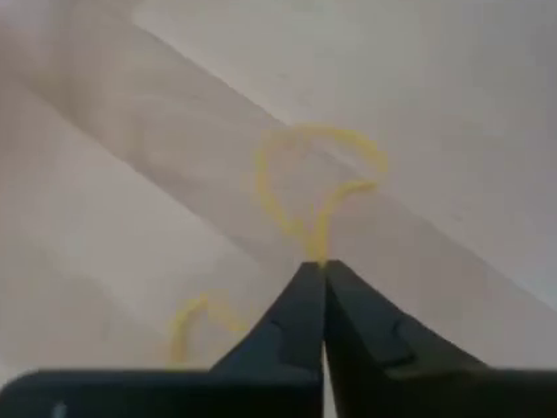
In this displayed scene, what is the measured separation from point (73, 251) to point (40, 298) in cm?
2.2

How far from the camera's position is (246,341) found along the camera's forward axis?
0.07 meters

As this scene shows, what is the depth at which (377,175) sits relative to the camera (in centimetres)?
15.9

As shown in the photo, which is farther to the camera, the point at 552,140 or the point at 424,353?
the point at 552,140

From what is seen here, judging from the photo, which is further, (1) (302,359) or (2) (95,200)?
(2) (95,200)

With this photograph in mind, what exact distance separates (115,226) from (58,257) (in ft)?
0.08

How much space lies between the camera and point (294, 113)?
16.3 centimetres

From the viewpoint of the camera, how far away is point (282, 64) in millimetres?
165

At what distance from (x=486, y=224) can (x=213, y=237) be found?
99 mm

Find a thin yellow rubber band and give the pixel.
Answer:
[314,180]

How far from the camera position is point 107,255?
16.3cm

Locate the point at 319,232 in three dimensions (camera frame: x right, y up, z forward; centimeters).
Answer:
(1.5, -0.9, 15.9)

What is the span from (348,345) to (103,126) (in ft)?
0.45

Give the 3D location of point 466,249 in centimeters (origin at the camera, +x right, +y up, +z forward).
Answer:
(6.7, -1.4, 15.4)

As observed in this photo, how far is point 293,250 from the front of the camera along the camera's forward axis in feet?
0.52

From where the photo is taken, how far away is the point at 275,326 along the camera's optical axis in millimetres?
72

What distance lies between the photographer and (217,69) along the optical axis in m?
0.17

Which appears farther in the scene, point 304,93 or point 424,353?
point 304,93
